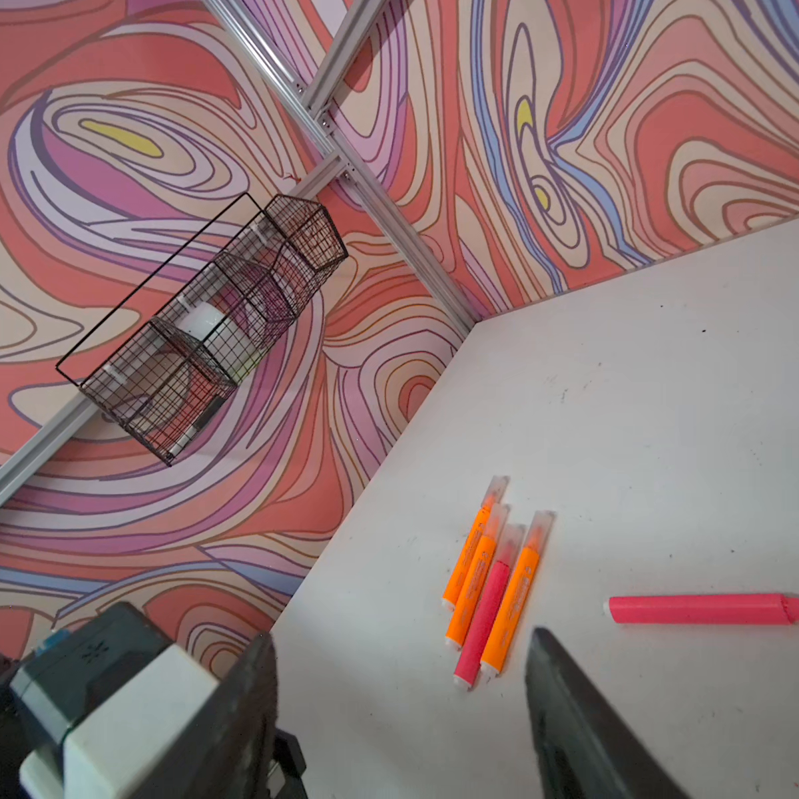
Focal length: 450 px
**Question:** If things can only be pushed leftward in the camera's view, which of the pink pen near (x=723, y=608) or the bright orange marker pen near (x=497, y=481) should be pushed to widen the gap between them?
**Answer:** The bright orange marker pen.

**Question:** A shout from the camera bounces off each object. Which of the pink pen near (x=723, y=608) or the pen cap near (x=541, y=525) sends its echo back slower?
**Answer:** The pen cap.

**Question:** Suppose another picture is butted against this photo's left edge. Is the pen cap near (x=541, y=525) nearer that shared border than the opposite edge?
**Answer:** No.

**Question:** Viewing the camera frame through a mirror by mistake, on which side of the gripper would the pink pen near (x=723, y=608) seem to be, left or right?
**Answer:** Left.

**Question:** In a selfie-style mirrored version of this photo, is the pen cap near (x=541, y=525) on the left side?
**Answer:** Yes.

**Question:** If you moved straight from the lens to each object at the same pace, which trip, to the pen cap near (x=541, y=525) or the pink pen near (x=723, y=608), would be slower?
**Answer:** The pen cap.

